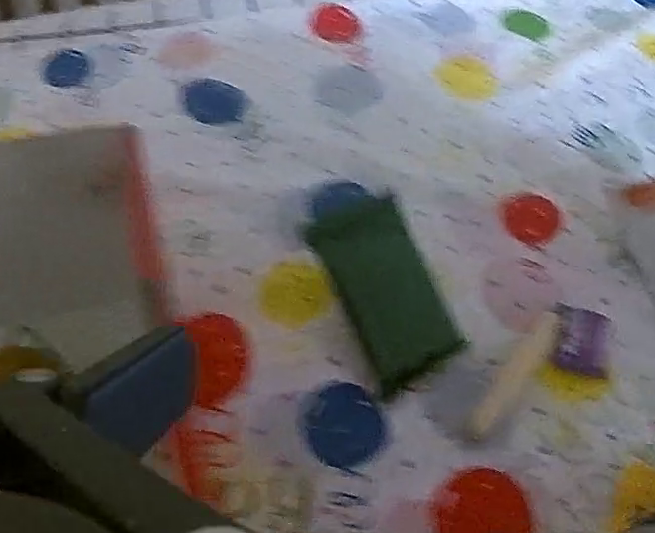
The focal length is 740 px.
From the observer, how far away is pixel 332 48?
1.711 feet

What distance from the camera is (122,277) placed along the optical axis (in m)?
0.352

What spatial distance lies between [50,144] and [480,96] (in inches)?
11.71

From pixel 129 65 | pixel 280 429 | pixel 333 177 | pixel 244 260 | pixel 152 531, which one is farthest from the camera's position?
pixel 129 65

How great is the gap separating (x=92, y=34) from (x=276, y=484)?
382mm

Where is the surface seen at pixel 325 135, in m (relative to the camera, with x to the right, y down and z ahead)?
(-0.002, -0.080, 0.455)

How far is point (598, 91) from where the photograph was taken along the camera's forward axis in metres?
0.489

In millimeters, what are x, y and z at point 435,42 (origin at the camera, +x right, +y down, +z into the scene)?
(78, -165, 526)

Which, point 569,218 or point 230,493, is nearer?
point 230,493

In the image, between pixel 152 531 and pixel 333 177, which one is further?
pixel 333 177

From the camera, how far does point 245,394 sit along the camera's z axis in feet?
1.095

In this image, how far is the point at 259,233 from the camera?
39.9 centimetres

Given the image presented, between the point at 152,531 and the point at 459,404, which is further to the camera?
the point at 459,404

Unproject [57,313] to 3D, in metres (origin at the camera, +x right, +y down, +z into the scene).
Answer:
(-0.136, 0.026, 0.356)

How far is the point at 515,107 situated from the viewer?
1.554 ft

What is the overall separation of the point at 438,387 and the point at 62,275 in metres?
0.183

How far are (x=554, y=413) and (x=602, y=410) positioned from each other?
0.92 inches

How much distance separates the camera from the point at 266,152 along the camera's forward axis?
1.453 ft

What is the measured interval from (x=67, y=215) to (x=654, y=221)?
11.32 inches

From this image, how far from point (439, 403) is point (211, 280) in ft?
0.428

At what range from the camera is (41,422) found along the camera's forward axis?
0.296 feet

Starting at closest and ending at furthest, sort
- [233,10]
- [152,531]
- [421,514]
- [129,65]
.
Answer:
[152,531] < [421,514] < [129,65] < [233,10]

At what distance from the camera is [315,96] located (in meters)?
0.481
